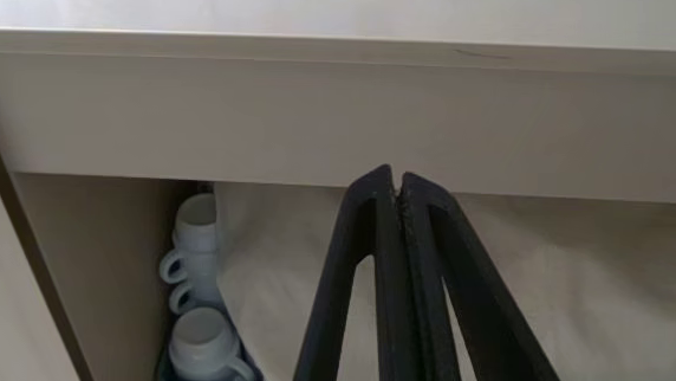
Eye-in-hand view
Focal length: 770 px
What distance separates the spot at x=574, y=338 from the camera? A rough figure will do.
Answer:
Approx. 676 millimetres.
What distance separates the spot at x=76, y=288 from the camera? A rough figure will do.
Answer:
Approx. 597 millimetres.
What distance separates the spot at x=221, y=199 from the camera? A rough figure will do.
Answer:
Approx. 754 millimetres.
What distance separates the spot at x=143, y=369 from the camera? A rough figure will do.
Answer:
Approx. 756 millimetres.
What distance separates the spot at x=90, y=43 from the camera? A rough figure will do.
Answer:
Approx. 415 millimetres.
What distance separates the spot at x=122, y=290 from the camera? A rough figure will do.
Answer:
Approx. 691 millimetres.
